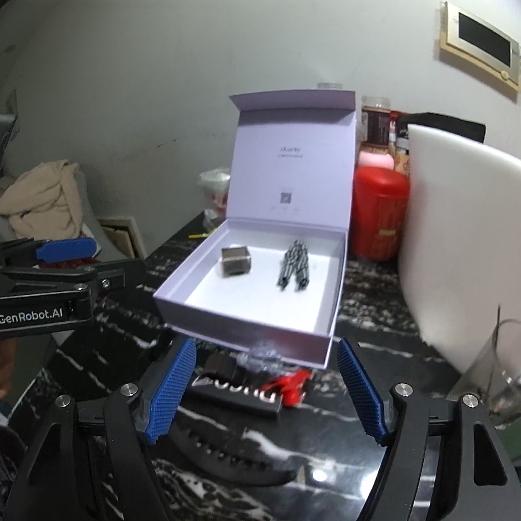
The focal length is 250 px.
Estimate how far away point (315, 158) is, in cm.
38.9
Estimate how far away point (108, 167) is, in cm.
79.5
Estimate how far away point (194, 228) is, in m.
0.568
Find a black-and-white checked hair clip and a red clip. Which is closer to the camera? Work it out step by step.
Black-and-white checked hair clip: at (294, 265), depth ~ 39.2 cm
Red clip: at (292, 386), depth ~ 21.9 cm
Compare the depths: 21.9 < 39.2
Answer: red clip
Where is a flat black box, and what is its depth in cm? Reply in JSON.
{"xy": [239, 394], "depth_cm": 21.9}
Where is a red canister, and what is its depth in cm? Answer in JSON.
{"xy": [381, 214], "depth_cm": 35.7}
